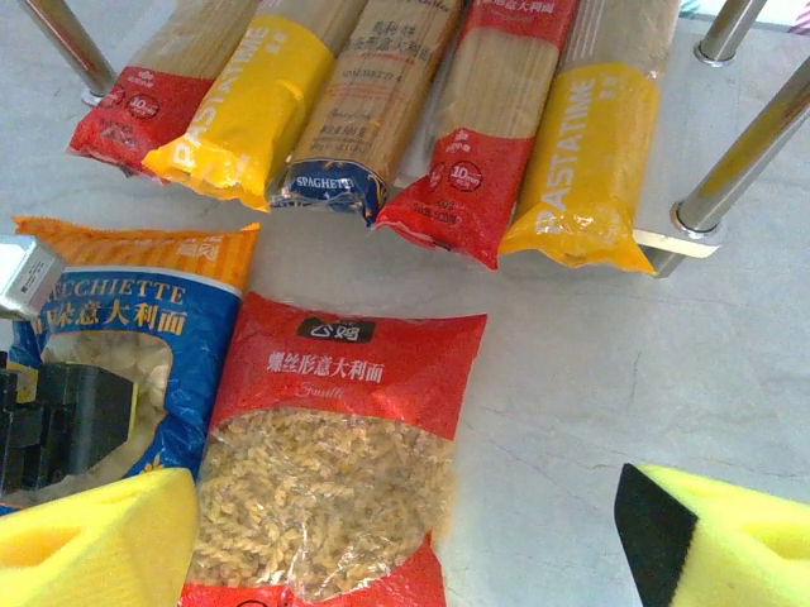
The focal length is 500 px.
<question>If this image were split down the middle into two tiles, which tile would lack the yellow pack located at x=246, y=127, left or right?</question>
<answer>right</answer>
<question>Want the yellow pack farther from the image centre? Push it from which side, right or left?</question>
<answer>right</answer>
